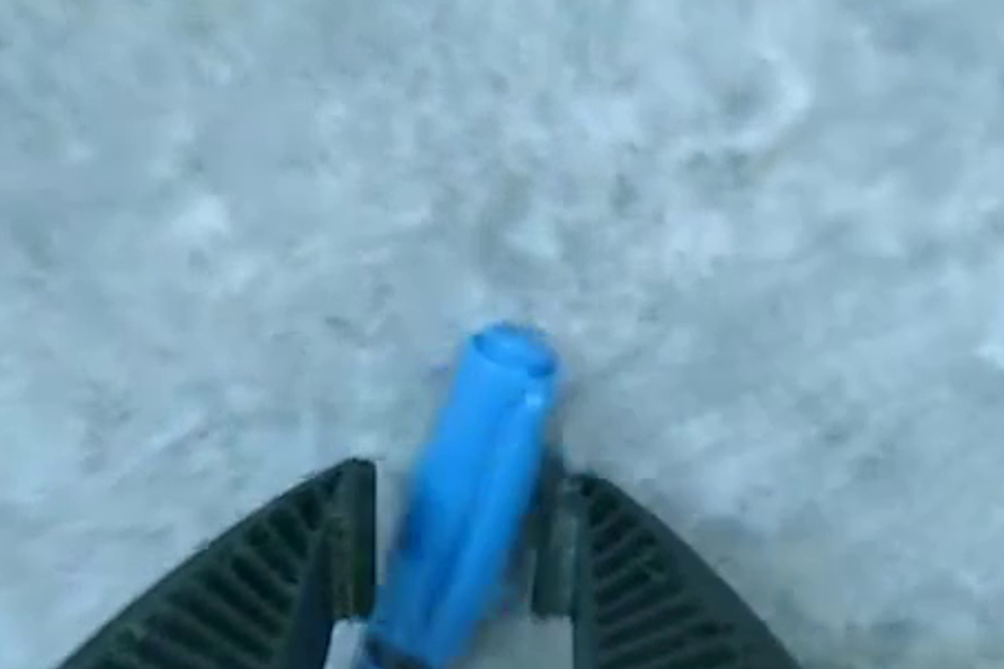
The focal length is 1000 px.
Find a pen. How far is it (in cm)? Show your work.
Position in the image: (479, 426)
Edge pixels: (388, 571), (493, 606)
Size in pixels = √((493 - 388)² + (606 - 571)²) = 111 px
True size ≈ 1.3 cm
Distance = focal length · true size / size in pixels = 1000 · 1.3 / 111 = 11.7 cm
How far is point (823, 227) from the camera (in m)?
0.107
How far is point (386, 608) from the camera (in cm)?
12.1
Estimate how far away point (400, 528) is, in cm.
12.4
